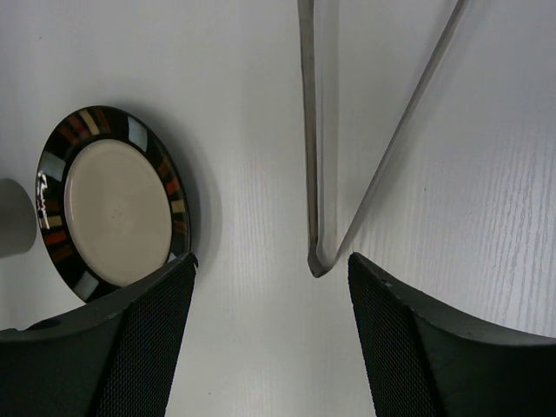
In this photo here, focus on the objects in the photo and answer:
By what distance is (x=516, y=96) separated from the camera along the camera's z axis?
0.692 feet

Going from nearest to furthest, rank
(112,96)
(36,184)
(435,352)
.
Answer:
1. (435,352)
2. (112,96)
3. (36,184)

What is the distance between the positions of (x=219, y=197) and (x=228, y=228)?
3.0 cm

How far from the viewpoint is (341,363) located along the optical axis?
29.2cm

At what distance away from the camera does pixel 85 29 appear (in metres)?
0.35

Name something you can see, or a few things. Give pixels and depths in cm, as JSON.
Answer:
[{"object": "plate", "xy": [52, 148], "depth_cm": 36.8}]

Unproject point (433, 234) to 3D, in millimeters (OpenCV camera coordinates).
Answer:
(112, 16, 244)

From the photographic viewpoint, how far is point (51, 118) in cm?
39.6

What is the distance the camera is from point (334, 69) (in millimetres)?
254

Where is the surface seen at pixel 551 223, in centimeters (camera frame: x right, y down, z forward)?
(17.4, 0.8, 21.4)

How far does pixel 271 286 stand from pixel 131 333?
230mm

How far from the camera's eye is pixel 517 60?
0.21m

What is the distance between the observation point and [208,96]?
30.3 centimetres

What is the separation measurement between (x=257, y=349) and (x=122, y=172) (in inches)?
8.86

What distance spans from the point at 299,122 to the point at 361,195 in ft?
0.25

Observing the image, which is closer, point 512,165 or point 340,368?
point 512,165

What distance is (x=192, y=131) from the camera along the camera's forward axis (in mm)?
316

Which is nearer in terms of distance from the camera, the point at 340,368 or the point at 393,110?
the point at 393,110
